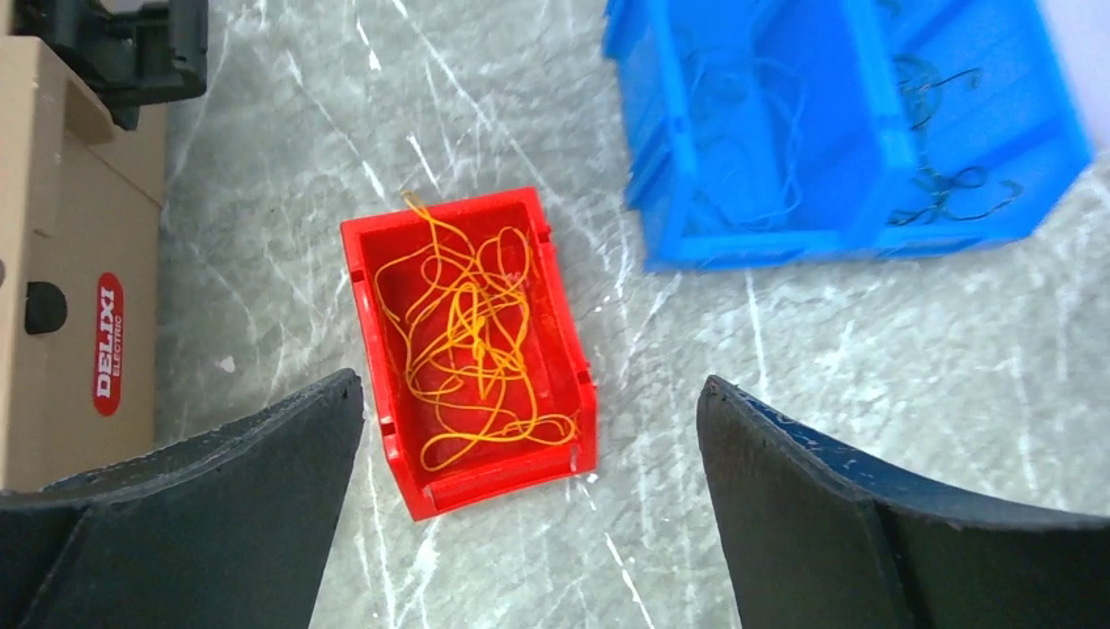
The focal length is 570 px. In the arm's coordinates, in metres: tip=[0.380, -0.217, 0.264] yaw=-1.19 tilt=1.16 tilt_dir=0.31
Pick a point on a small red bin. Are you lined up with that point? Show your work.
Small red bin: pixel (499, 468)
Where the gripper would land if lowered vertically: (487, 437)
Offset right in the image ≈ 0.007 m
Offset up in the image ≈ -0.019 m
Image right, in the arm's axes = (cos(yaw), sin(yaw)) = (cos(-1.19), sin(-1.19)) = (0.372, -0.928)
Image up, in the arm's axes = (-sin(yaw), cos(yaw)) = (0.928, 0.372)
Move = offset right × image right + offset up × image up = 0.007 × (0.372, -0.928) + (-0.019) × (0.928, 0.372) = (-0.015, -0.014) m
Target = tip + move = (0.380, -0.217) + (-0.015, -0.014) = (0.365, -0.231) m
Length of the move = √((-0.015)² + (-0.014)²) = 0.021 m
Lined up (within 0.02 m)? 0.021 ≥ 0.02, so no
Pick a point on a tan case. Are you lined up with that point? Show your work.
Tan case: pixel (83, 169)
Where the gripper would land if lowered vertically: (487, 437)
Offset right in the image ≈ -0.215 m
Offset up in the image ≈ 0.124 m
Image right, in the arm's axes = (cos(yaw), sin(yaw)) = (cos(-1.19), sin(-1.19)) = (0.372, -0.928)
Image up, in the arm's axes = (-sin(yaw), cos(yaw)) = (0.928, 0.372)
Move = offset right × image right + offset up × image up = -0.215 × (0.372, -0.928) + 0.124 × (0.928, 0.372) = (0.035, 0.246) m
Target = tip + move = (0.380, -0.217) + (0.035, 0.246) = (0.415, 0.029) m
Length of the move = √(0.035² + 0.246²) = 0.248 m
Lined up (within 0.02 m)? 0.248 ≥ 0.02, so no
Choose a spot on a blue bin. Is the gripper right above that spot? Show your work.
Blue bin: pixel (854, 130)
Where the gripper would land if lowered vertically: (487, 437)
Offset right in the image ≈ 0.237 m
Offset up in the image ≈ 0.205 m
Image right, in the arm's axes = (cos(yaw), sin(yaw)) = (cos(-1.19), sin(-1.19)) = (0.372, -0.928)
Image up, in the arm's axes = (-sin(yaw), cos(yaw)) = (0.928, 0.372)
Move = offset right × image right + offset up × image up = 0.237 × (0.372, -0.928) + 0.205 × (0.928, 0.372) = (0.278, -0.144) m
Target = tip + move = (0.380, -0.217) + (0.278, -0.144) = (0.658, -0.361) m
Length of the move = √(0.278² + (-0.144)²) = 0.313 m
Lined up (within 0.02 m)? 0.313 ≥ 0.02, so no
